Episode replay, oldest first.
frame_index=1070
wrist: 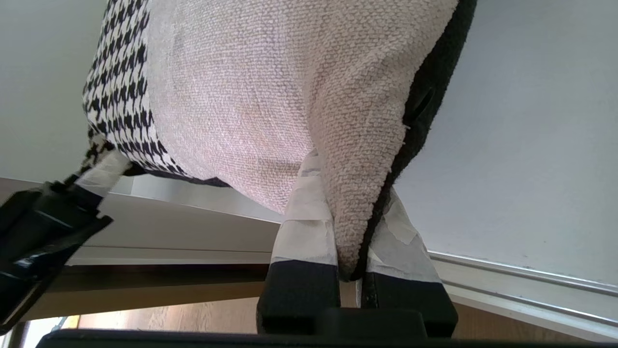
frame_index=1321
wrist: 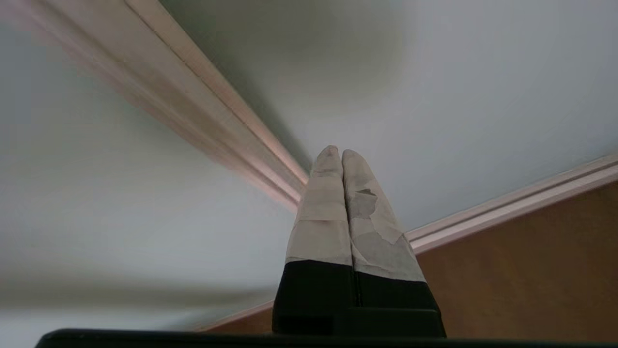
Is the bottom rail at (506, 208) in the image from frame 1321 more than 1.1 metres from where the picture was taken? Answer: No.
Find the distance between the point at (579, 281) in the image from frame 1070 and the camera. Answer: Its depth is about 0.466 metres.
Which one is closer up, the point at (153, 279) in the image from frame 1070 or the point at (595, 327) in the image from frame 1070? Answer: The point at (595, 327) in the image from frame 1070.
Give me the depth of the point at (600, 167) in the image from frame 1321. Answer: Somewhere near 0.687 metres.
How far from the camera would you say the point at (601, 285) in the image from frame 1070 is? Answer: Maybe 0.451 metres.
